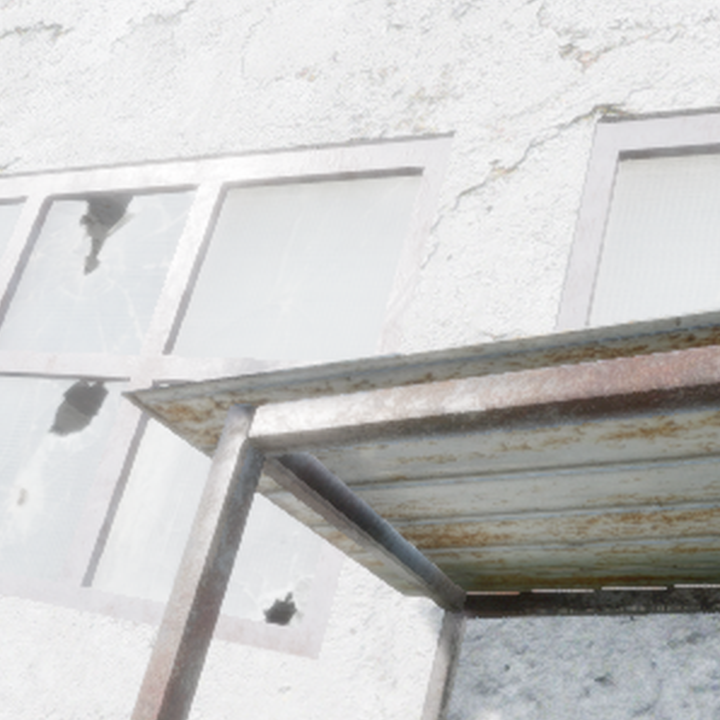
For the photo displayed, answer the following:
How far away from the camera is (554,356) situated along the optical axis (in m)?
1.26

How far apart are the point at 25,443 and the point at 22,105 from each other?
14.9 m

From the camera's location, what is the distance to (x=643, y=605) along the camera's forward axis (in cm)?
231

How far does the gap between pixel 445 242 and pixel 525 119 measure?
689 mm

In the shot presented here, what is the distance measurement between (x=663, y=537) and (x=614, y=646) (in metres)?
0.66

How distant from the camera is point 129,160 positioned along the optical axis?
4813 mm

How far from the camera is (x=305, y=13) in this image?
15.8ft

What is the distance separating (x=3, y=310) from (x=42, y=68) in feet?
5.97

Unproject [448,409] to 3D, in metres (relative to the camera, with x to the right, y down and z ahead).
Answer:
(0.15, 0.09, 1.30)

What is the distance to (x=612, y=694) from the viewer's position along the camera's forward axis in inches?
91.1

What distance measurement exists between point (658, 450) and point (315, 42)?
371 centimetres

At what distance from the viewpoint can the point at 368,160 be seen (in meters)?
4.08

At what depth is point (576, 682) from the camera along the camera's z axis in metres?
2.38

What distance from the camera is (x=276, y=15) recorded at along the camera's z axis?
491 cm

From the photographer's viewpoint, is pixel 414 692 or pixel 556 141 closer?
pixel 414 692

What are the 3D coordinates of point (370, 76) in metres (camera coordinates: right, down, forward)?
(0.08, -1.37, 4.32)

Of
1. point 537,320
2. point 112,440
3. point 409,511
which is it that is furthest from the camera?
point 112,440

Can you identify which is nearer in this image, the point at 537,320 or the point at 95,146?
the point at 537,320

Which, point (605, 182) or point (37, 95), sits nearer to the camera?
point (605, 182)

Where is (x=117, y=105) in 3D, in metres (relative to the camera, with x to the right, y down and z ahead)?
(-1.41, -1.43, 5.13)

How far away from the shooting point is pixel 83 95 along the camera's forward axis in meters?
5.33

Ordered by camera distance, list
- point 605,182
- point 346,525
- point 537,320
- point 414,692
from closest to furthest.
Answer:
point 346,525 < point 414,692 < point 537,320 < point 605,182

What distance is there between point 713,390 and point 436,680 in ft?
5.52
